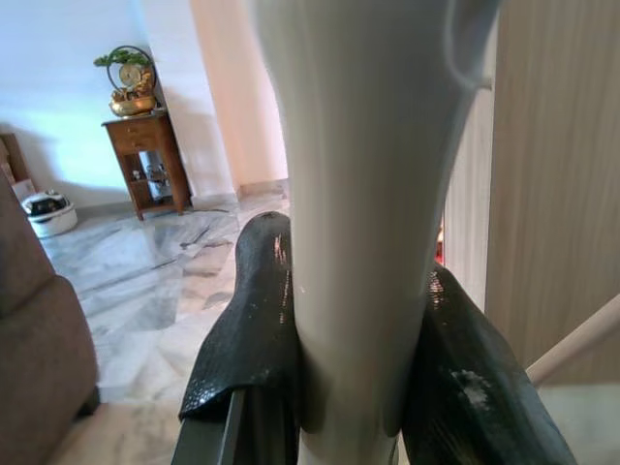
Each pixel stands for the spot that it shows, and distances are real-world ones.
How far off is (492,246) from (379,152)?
0.914m

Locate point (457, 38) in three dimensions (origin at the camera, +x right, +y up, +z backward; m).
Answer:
(0.018, 0.024, -0.050)

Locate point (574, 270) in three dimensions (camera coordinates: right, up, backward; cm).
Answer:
(59.0, -9.4, -88.4)

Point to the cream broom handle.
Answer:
(363, 243)

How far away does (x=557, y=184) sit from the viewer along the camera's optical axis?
2.689 feet

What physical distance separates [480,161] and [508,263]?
0.243 meters

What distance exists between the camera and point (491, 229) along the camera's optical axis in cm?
86.5

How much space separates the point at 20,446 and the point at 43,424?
2.80 inches

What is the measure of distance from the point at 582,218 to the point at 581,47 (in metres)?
0.341

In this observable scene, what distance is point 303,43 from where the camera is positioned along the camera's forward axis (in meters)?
0.051

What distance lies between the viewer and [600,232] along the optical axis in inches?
33.29

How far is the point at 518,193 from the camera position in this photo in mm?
833

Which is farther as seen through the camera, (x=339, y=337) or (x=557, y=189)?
(x=557, y=189)

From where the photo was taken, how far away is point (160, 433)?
1.066m

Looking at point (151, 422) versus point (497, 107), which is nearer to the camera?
point (497, 107)

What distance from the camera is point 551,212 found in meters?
0.840

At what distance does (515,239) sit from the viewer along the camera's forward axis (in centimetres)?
87.0

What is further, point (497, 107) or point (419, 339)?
point (497, 107)
